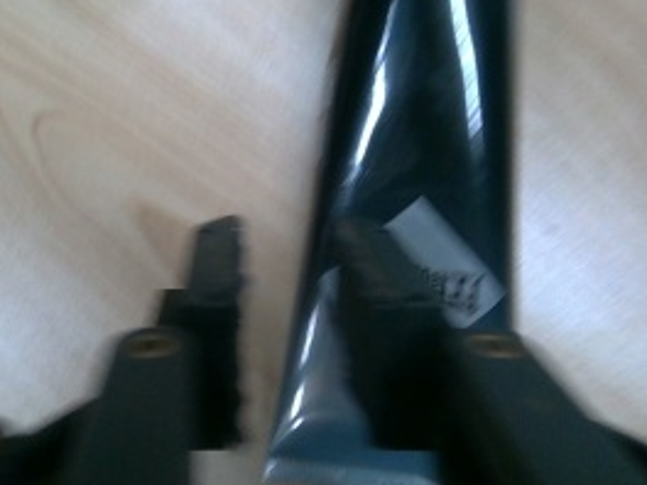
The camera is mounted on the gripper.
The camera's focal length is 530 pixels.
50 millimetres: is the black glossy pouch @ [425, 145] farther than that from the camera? yep
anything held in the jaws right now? I can't tell for sure; one jaw overlaps the shiny dark item in view, but no clear grip is visible.
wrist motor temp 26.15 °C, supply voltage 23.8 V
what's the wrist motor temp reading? The wrist motor temp is 26.15 °C.
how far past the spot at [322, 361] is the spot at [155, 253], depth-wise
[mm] approximately 35 millimetres
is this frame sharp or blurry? It's blurry, with soft edges across most of the frame.
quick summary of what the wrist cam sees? Two dark gripper fingers are over a light wood-grain surface, with a long glossy black item bearing a small pale label lying under the right one.
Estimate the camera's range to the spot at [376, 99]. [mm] approximately 120 millimetres
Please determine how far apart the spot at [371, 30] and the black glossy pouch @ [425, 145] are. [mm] approximately 32 millimetres
